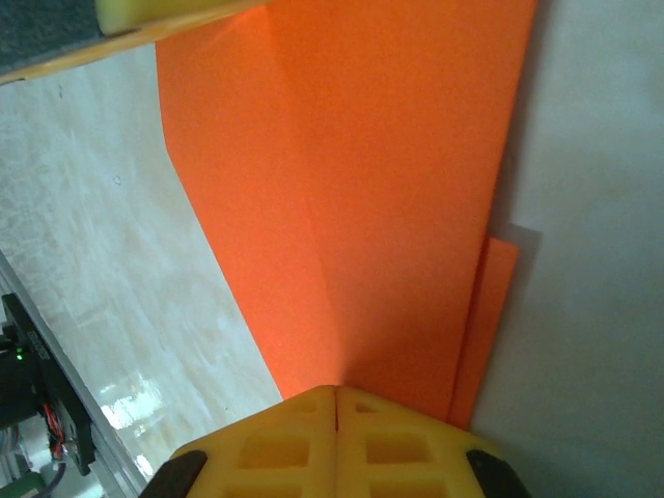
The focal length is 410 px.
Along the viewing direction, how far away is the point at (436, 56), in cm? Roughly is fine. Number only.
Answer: 6
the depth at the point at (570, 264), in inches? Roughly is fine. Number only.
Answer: 2
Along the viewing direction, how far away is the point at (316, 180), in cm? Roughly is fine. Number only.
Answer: 8
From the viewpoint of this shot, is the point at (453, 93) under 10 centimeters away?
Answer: yes
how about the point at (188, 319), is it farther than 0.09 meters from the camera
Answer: yes
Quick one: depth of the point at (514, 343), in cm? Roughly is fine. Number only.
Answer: 6
